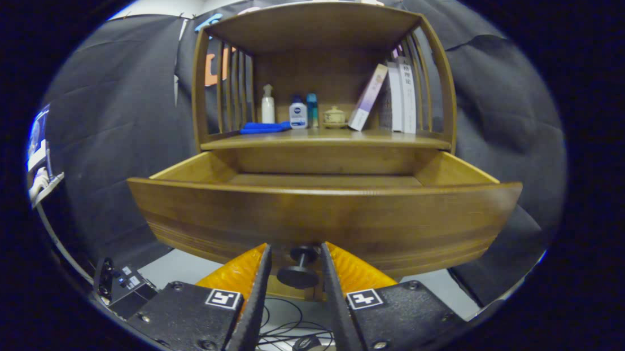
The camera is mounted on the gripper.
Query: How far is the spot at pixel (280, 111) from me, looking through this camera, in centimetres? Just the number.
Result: 63.7
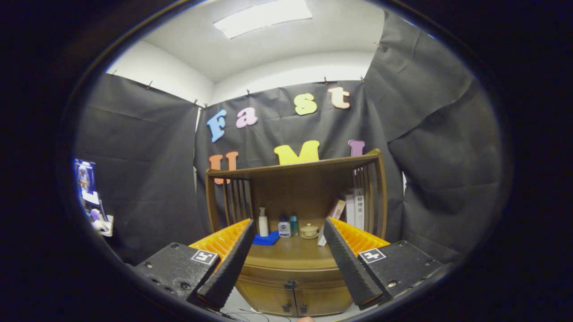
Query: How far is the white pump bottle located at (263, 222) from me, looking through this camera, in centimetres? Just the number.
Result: 66.0
